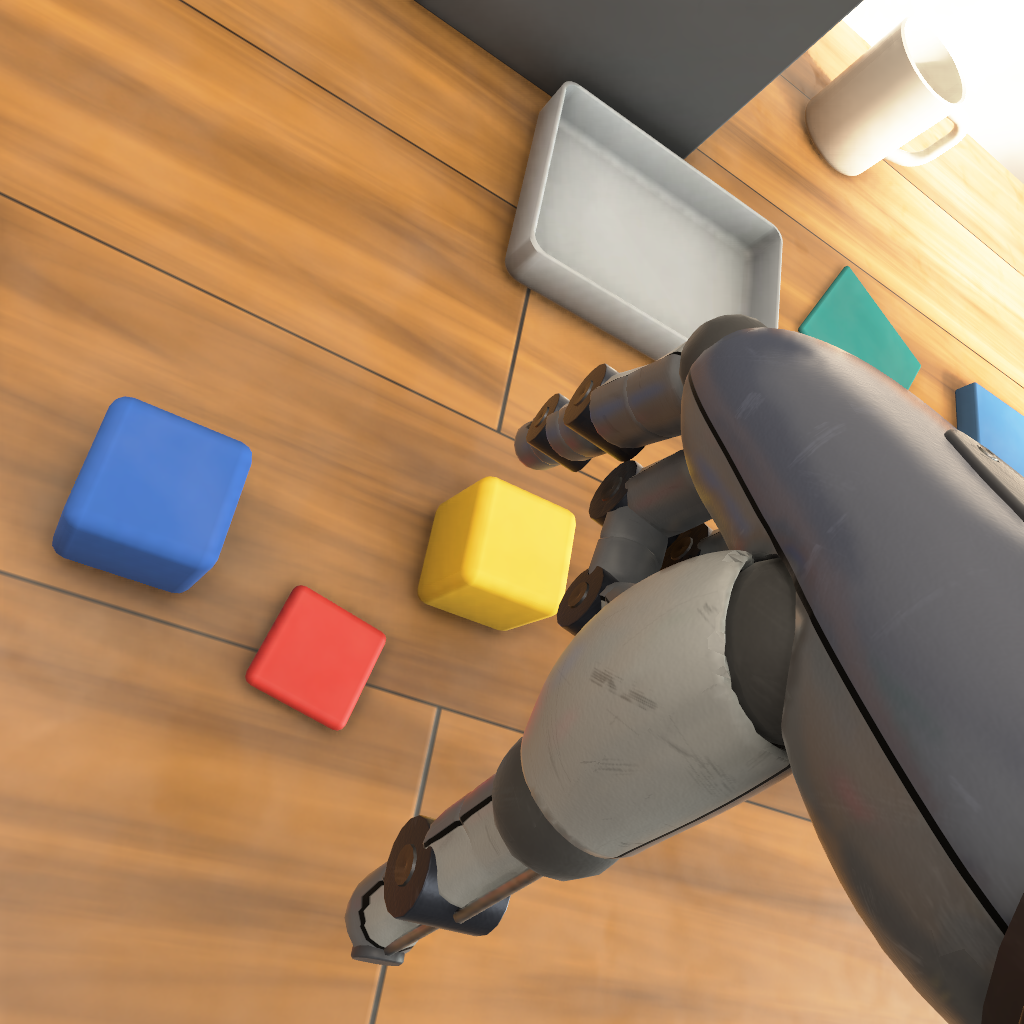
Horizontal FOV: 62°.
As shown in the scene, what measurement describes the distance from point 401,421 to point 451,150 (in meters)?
0.17

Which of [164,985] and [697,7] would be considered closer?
[164,985]

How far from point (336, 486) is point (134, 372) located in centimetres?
9.2

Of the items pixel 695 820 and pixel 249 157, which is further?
pixel 249 157

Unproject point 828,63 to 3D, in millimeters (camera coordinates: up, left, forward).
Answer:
(384, -271, 729)

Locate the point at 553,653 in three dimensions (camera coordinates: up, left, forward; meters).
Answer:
(-0.068, -0.020, 0.408)

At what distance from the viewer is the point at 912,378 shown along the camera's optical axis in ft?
2.12

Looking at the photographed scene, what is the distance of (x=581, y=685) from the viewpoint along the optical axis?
0.11m

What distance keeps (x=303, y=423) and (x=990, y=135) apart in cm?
181.8

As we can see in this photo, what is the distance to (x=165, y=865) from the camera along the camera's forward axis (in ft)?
0.97

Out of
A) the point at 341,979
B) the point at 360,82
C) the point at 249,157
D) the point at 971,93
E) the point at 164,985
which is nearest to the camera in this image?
the point at 164,985

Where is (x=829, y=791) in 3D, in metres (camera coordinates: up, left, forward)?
(-0.027, -0.031, 0.082)

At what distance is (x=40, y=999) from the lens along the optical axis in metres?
0.27

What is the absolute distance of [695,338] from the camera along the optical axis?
143mm

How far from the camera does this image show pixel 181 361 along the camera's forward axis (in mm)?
351

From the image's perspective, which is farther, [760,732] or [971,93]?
[971,93]

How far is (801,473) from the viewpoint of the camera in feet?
0.33

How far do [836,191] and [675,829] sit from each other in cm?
68.0

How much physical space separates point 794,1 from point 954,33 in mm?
1386

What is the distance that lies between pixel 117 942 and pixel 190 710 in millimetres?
78

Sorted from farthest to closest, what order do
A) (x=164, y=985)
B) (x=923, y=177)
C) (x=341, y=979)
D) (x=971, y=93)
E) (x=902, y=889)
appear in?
1. (x=971, y=93)
2. (x=923, y=177)
3. (x=341, y=979)
4. (x=164, y=985)
5. (x=902, y=889)

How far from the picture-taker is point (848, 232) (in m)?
0.67

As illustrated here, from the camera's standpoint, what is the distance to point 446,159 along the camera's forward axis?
46.1cm
